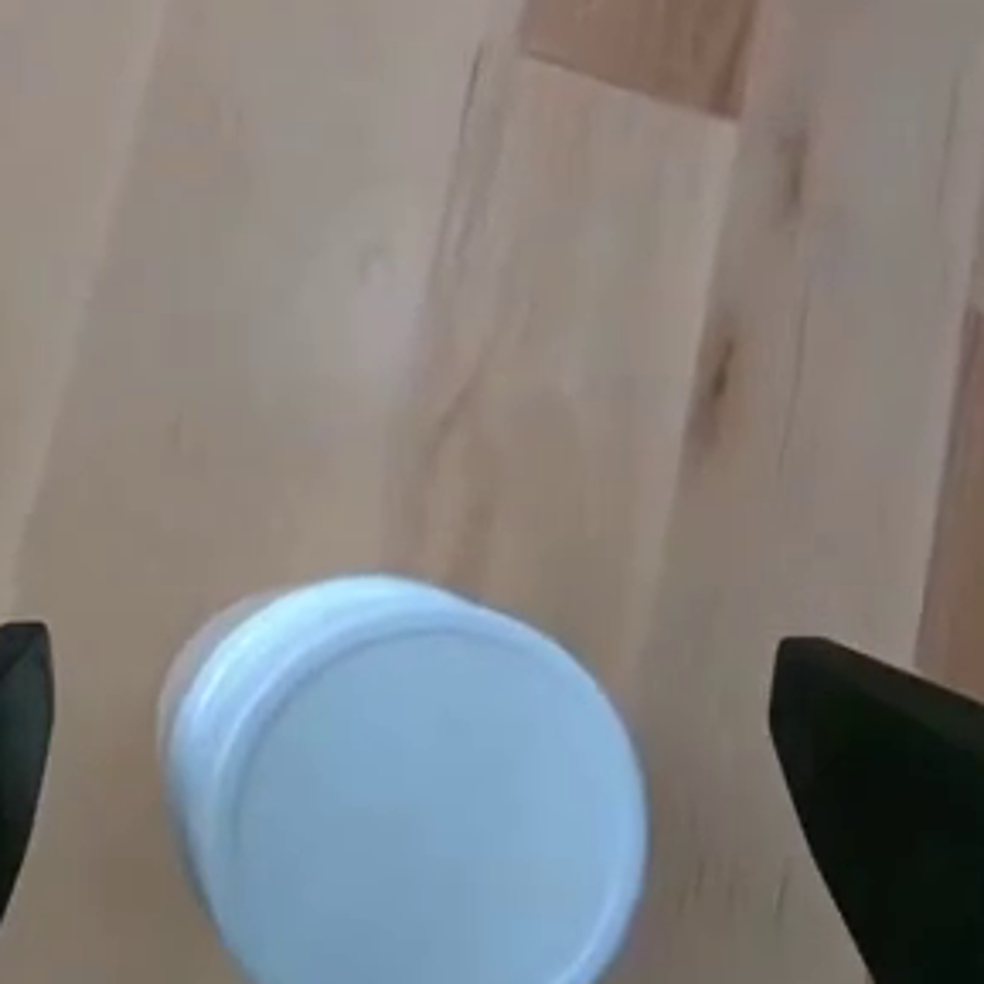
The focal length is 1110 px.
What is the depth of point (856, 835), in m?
0.092
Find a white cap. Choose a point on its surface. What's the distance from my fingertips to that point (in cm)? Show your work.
Where the fingertips would meet: pixel (433, 692), depth ~ 11.0 cm
White cap: pixel (410, 778), depth ~ 8.3 cm
Ahead = object depth - fingertip depth = 8.3 - 11.0 = -2.7 cm
Right of the fingertips ~ -0.4 cm
Down from the fingertips ~ 0.2 cm
Total distance = sqrt(ahead**2 + right**2 + down**2) = sqrt((-2.7)**2 + (-0.4)**2 + 0.2**2) = 2.7 cm
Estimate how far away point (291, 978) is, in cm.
8.0
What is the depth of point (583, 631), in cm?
16.1
